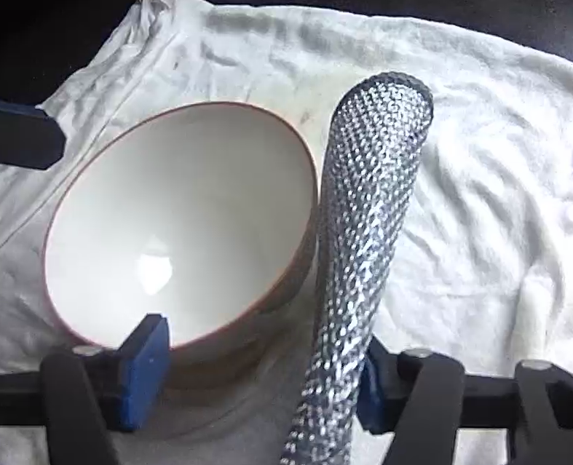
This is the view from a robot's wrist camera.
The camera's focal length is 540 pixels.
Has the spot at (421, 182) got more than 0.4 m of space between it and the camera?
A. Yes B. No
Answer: B
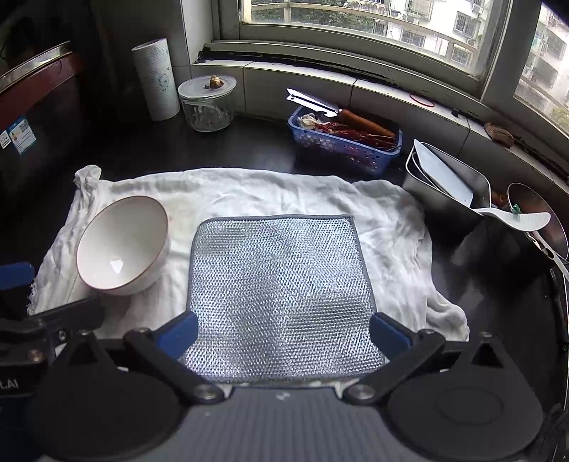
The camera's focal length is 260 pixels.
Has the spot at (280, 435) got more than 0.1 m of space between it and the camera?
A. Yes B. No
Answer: B
